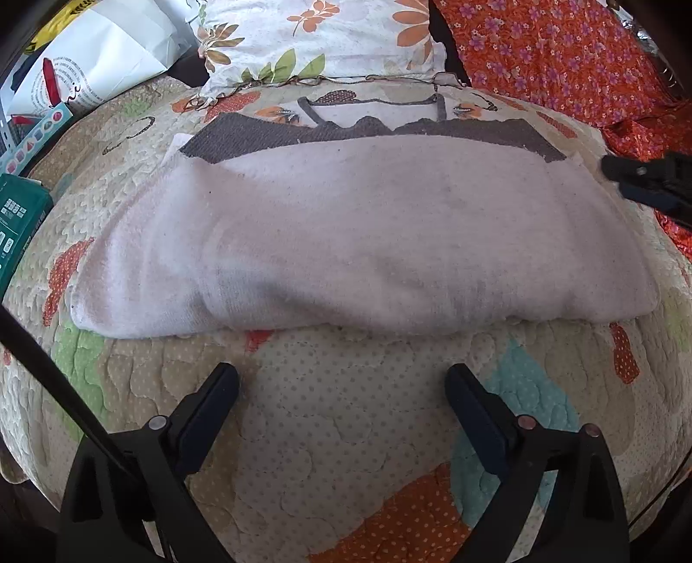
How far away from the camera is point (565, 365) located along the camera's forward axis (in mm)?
103

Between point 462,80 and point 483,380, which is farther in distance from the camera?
point 462,80

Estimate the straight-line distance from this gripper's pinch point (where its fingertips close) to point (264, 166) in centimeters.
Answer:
12.6

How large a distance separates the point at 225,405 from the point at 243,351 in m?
0.030

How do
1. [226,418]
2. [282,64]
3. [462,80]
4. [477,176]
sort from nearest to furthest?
1. [226,418]
2. [477,176]
3. [282,64]
4. [462,80]

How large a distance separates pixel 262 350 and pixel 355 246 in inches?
2.45

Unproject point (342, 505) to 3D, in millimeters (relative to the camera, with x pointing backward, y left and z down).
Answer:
(-80, 0, 85)

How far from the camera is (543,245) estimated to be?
10.6 cm

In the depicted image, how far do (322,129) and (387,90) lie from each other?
175 mm

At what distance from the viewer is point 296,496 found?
82 mm

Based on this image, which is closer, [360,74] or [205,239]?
[205,239]

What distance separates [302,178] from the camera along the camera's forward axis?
0.135 metres

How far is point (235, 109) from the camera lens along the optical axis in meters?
0.278

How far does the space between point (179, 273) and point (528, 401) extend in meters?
0.176

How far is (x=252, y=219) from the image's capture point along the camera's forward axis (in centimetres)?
11.7

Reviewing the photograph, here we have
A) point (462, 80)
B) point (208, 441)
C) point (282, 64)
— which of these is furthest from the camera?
point (462, 80)

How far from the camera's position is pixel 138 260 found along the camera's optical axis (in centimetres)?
11.9

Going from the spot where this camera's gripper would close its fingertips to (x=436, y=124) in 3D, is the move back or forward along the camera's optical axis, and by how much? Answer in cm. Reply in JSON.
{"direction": "forward", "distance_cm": 7.5}

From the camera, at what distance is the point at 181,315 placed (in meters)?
0.106

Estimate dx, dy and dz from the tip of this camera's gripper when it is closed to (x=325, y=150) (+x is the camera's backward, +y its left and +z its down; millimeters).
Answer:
(-11, 10, -117)

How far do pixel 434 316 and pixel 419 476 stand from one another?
2.62 inches

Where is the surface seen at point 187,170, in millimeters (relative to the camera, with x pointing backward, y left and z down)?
(-169, 121, -94)

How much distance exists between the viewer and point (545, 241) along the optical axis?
10.7cm

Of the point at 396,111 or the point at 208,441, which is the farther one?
the point at 396,111

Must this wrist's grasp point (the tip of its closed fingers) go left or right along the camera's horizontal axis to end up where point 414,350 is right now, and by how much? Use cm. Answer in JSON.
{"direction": "right", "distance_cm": 3.3}

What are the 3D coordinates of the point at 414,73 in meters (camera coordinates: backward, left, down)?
(-0.310, -0.116, -0.347)

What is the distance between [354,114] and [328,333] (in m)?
0.249
